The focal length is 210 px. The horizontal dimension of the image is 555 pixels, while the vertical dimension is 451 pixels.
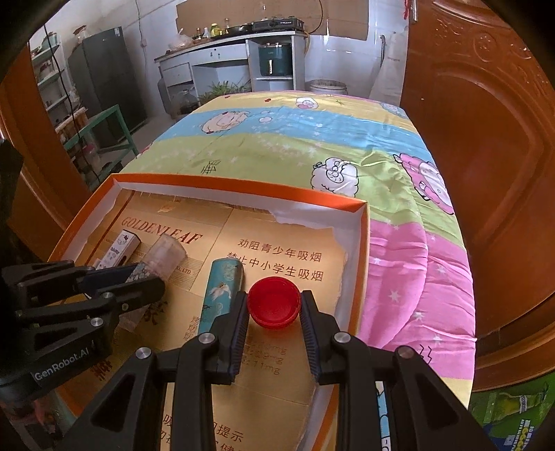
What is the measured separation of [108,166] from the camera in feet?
3.75

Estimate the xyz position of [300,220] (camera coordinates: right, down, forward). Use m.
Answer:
(0.020, -0.018, 0.172)

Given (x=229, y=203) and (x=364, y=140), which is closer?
(x=229, y=203)

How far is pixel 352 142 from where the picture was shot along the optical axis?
25.3 centimetres

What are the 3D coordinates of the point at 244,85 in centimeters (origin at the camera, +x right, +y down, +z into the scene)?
(-25.1, -128.4, 137.8)

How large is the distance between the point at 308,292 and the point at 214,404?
9.0cm

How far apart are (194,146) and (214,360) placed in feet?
1.00

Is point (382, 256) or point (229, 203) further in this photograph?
point (229, 203)

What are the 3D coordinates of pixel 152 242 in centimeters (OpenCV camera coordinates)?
(-11.5, 0.0, 17.6)

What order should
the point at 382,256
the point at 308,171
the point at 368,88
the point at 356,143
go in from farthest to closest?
the point at 368,88
the point at 356,143
the point at 308,171
the point at 382,256

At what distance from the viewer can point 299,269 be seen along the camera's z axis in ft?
0.49

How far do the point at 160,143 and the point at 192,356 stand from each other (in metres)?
0.39

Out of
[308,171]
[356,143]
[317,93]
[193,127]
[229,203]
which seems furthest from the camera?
[317,93]

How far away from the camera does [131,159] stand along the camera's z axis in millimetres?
1385

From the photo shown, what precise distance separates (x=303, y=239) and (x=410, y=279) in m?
0.09

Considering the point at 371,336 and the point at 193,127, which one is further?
the point at 193,127

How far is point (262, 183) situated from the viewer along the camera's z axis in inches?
6.34

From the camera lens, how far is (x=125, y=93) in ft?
5.02

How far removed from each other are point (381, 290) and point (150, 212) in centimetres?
23.0

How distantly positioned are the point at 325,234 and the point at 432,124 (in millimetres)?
667

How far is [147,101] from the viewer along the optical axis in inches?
73.02

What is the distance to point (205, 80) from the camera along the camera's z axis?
4.541ft

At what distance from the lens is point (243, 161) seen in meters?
0.24
